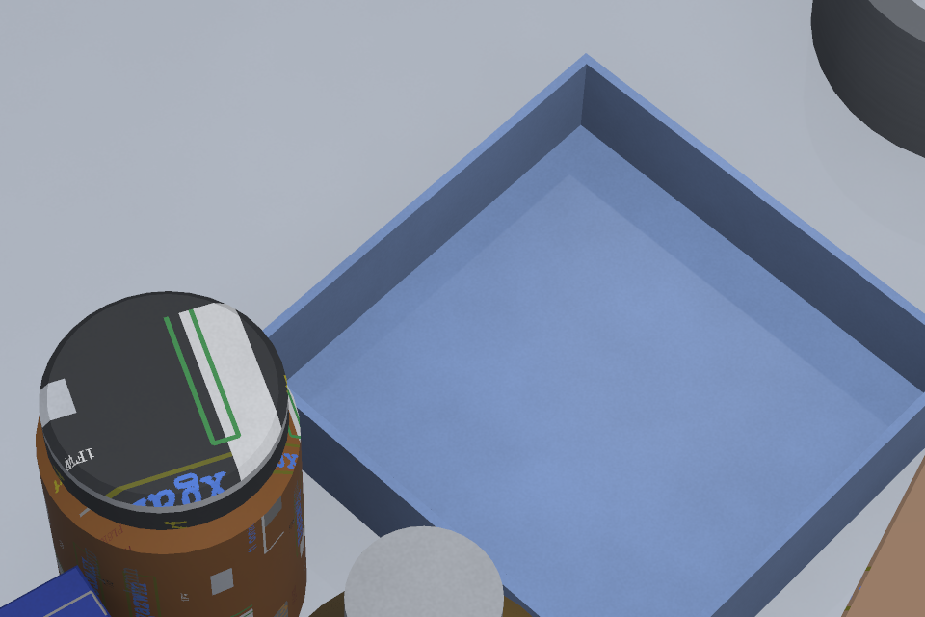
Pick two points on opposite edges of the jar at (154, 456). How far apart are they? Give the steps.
True size: about 6.0 cm
Edge pixels: (38, 462), (301, 450)
Size in pixels = sqrt((301 - 38)^2 + (462 - 450)^2) = 263 px
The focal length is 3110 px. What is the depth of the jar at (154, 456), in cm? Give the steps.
Distance from the camera = focal length * true size / size in pixels = 3110 * 6.0 / 263 = 71.0 cm
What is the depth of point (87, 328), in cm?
70.4
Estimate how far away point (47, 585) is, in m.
0.717
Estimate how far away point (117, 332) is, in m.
0.703
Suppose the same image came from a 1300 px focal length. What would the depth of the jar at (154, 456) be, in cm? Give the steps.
Distance from the camera = focal length * true size / size in pixels = 1300 * 6.0 / 263 = 29.7 cm
